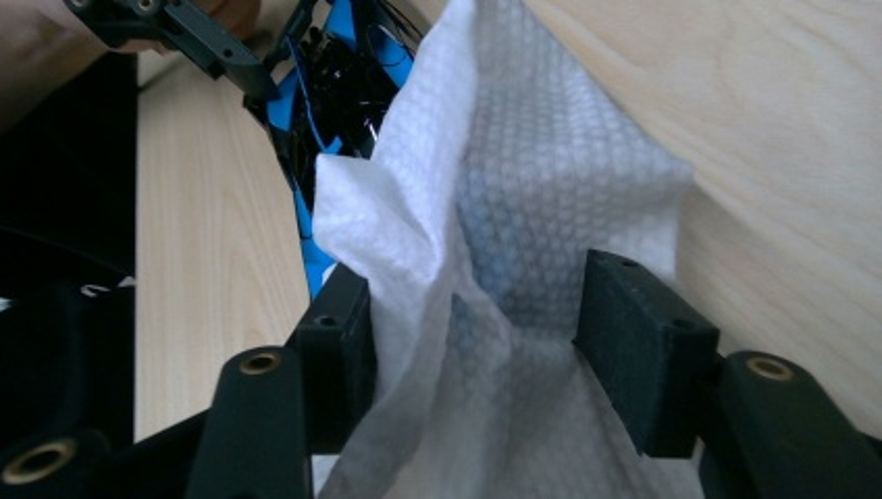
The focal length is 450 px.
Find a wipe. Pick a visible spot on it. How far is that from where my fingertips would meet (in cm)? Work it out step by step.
Where the fingertips would meet: pixel (476, 276), depth: about 11.2 cm
Wipe: pixel (516, 177), depth: about 9.0 cm
Ahead = object depth - fingertip depth = 9.0 - 11.2 = -2.2 cm
Right of the fingertips: about 0.6 cm
Down from the fingertips: about -2.1 cm
Distance = sqrt(ahead^2 + right^2 + down^2) = sqrt((-2.2)^2 + 0.6^2 + (-2.1)^2) = 3.1 cm
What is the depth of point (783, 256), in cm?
9.5
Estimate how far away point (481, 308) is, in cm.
8.6
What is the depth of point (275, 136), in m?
0.17
